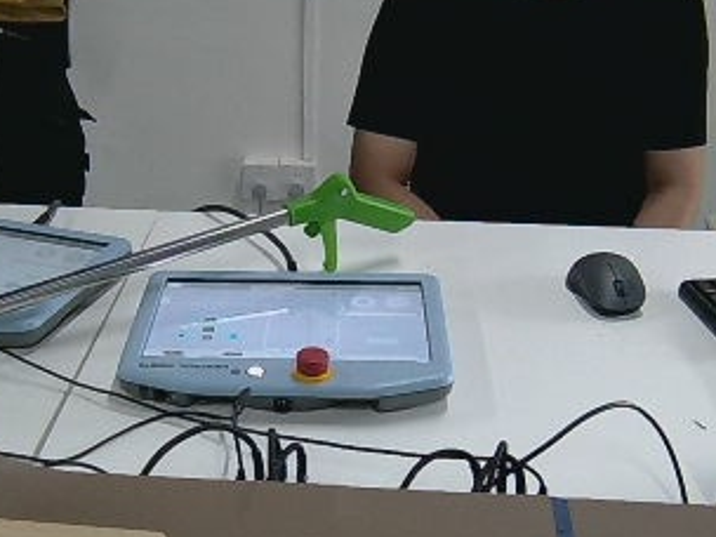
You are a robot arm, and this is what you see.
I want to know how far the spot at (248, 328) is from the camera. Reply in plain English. 40.2 in or so.
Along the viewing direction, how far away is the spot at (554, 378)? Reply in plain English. 40.0 in or so.
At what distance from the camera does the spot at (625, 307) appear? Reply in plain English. It's about 44.2 in away.
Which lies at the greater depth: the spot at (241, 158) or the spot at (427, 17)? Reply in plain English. The spot at (241, 158) is further.
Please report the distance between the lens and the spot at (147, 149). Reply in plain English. 102.1 in.
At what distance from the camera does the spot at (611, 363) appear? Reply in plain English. Estimated at 41.0 in.
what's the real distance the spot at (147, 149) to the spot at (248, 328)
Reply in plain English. Around 65.3 in, point to point.
